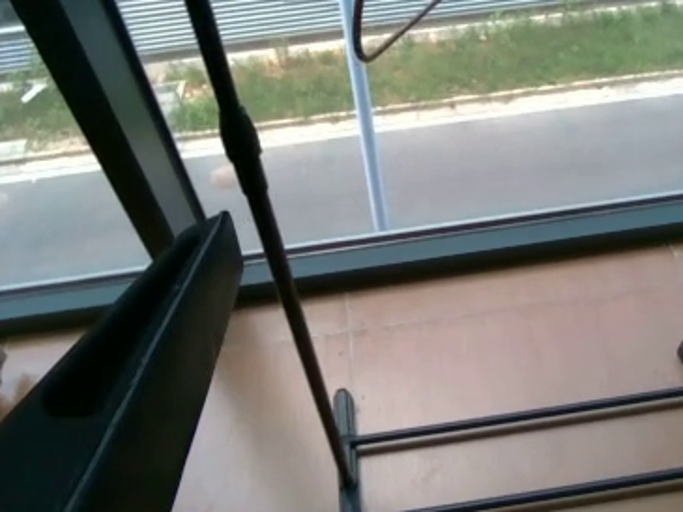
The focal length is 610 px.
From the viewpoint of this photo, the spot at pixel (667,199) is 156 cm away.
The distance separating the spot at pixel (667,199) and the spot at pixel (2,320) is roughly 182 cm.
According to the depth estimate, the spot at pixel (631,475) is 113 cm from the camera.
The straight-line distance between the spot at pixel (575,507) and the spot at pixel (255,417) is 72 cm.
